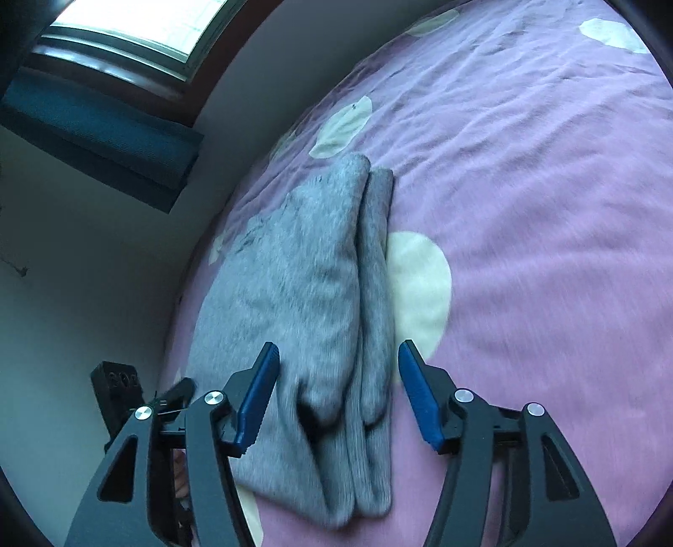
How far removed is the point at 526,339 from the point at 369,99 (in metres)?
0.31

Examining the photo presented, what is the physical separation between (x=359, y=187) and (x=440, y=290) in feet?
0.29

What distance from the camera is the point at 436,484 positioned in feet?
0.24

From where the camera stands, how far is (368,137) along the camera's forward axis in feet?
0.74

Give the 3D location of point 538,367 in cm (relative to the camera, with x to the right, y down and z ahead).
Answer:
(7.0, 3.1, 6.6)

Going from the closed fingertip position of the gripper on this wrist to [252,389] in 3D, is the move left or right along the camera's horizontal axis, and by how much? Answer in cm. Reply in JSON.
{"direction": "left", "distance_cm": 3.3}

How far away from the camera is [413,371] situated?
0.303 ft

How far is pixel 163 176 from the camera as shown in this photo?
1.761ft

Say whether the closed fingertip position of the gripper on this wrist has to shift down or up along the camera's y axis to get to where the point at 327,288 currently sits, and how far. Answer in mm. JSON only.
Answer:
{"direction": "up", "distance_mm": 32}

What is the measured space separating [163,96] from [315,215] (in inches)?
27.97

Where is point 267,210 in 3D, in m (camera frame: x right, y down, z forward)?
(-0.106, -0.104, 0.366)

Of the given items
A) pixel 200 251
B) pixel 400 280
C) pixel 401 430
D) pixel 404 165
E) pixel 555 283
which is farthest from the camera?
pixel 200 251

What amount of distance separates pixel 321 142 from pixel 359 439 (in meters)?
0.33

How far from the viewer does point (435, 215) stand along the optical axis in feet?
0.43

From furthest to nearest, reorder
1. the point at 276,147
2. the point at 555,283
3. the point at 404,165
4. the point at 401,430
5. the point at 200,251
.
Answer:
the point at 200,251 → the point at 276,147 → the point at 404,165 → the point at 401,430 → the point at 555,283

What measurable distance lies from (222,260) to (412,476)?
459 mm

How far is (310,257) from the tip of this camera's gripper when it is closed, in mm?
60

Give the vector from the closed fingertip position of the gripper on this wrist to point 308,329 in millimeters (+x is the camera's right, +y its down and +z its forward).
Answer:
(-17, -11, 1)

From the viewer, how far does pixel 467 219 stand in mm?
114

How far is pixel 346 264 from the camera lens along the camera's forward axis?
136mm

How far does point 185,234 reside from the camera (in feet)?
2.86

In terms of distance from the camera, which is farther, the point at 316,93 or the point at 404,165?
the point at 316,93

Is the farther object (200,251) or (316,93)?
(200,251)

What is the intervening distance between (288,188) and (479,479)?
352 mm

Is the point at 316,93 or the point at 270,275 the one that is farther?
the point at 316,93

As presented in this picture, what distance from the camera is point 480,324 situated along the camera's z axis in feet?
0.30

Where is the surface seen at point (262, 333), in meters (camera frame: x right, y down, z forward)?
(-0.051, 0.036, 0.163)
